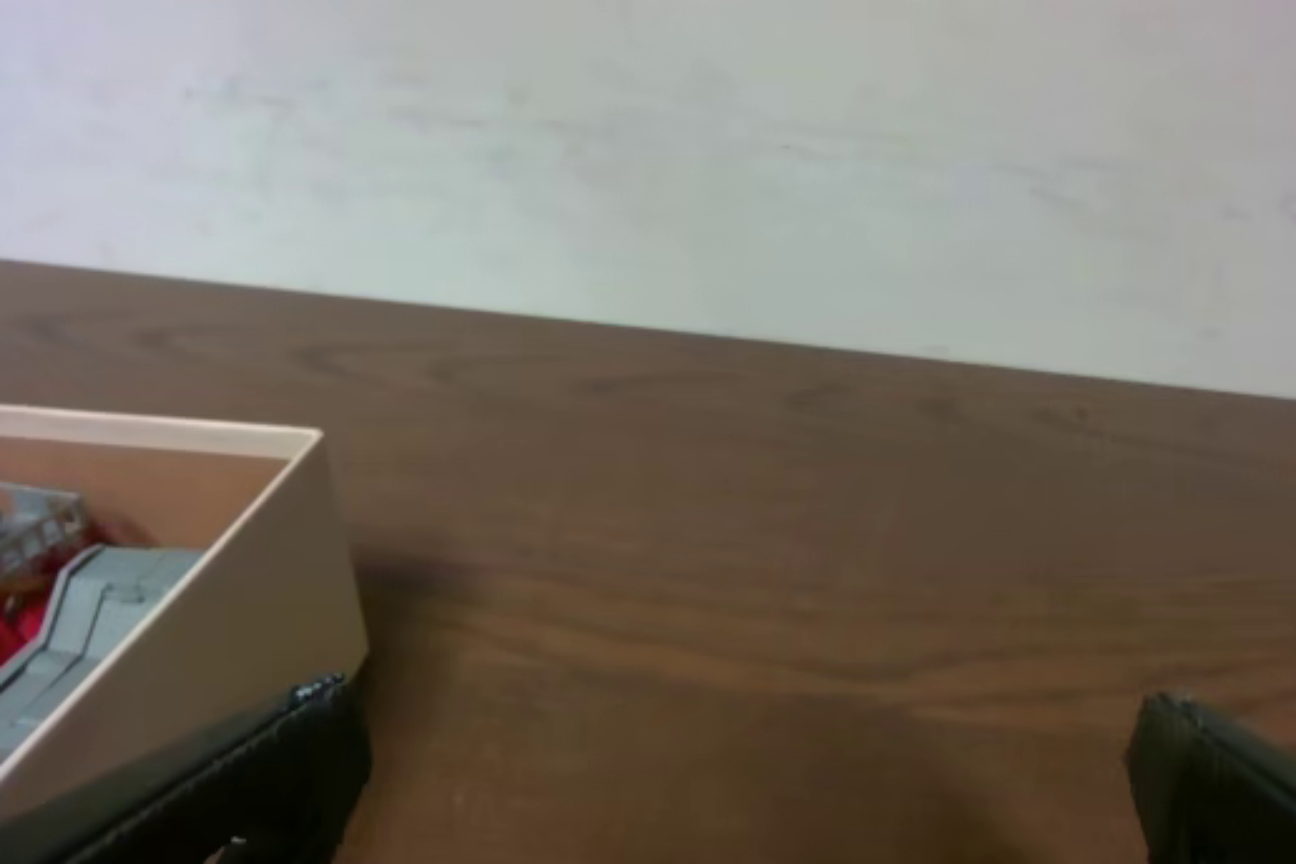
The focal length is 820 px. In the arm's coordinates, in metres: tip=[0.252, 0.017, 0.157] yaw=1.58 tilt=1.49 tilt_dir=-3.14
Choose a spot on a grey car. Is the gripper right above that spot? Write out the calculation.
Grey car: at (59, 639)
Spot straight below the gripper: below the image
Offset right in the image ≈ -0.188 m
Offset up in the image ≈ 0.104 m
Image right, in the arm's axes = (cos(yaw), sin(yaw)) = (cos(1.58), sin(1.58)) = (-0.009, 1.000)
Image up, in the arm's axes = (-sin(yaw), cos(yaw)) = (-1.000, -0.009)
Move = offset right × image right + offset up × image up = -0.188 × (-0.009, 1.000) + 0.104 × (-1.000, -0.009) = (-0.102, -0.189) m
Goal = tip + move = (0.252, 0.017) + (-0.102, -0.189) = (0.150, -0.172) m
Length of the move = √((-0.102)² + (-0.189)²) = 0.215 m
Lined up (within 0.02 m)? 0.215 ≥ 0.02, so no
